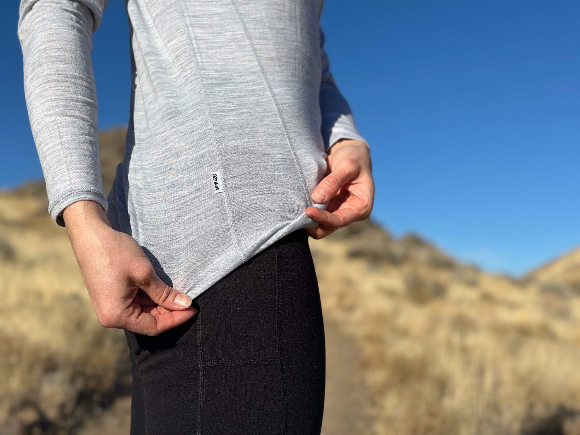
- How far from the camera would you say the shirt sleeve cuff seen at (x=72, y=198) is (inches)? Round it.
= 32
